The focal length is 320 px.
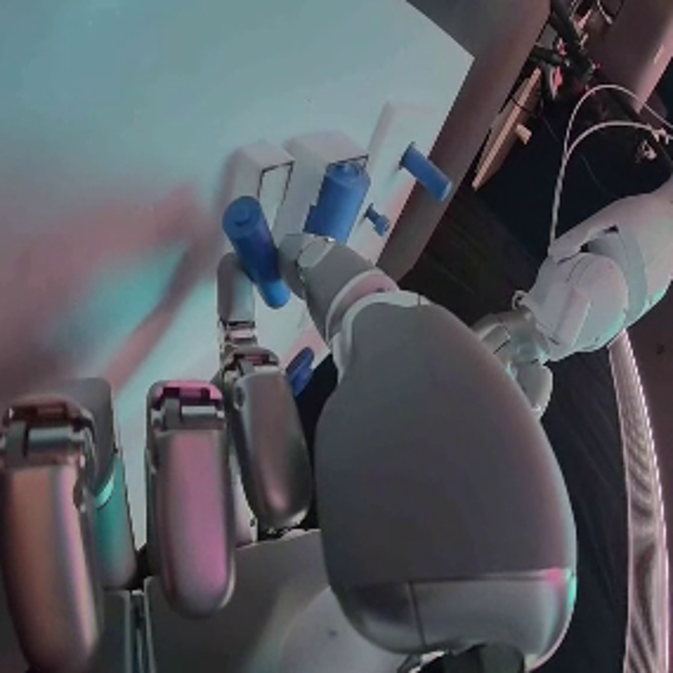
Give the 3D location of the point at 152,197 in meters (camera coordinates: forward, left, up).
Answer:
(0.088, 0.059, 0.037)

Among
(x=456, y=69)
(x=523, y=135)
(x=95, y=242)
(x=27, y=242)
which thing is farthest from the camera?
(x=523, y=135)

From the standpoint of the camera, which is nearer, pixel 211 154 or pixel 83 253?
pixel 83 253

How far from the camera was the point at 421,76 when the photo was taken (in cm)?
19.1

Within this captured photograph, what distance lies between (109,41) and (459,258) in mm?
1967

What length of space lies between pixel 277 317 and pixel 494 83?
43.8cm

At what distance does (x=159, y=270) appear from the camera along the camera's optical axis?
0.109 m

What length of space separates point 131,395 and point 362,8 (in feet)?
0.589

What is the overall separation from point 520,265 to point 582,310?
7.737ft

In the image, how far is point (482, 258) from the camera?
198.8cm

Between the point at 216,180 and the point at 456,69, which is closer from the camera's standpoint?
the point at 216,180

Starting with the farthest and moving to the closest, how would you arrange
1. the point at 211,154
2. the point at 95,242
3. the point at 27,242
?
1. the point at 211,154
2. the point at 95,242
3. the point at 27,242

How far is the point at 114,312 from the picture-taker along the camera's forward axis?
9.9 centimetres

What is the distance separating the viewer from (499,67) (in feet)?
1.190

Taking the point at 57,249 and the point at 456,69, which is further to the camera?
the point at 456,69

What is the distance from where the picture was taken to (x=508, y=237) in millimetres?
2423

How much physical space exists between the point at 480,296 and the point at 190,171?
186.2 centimetres

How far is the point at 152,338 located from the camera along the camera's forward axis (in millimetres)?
128

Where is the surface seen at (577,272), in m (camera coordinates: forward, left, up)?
(0.279, -0.253, 0.054)

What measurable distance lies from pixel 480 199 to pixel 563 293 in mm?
2424

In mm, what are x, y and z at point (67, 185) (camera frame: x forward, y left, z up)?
(60, 69, 33)

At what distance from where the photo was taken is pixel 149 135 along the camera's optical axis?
0.075 m

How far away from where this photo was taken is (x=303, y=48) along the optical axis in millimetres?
101
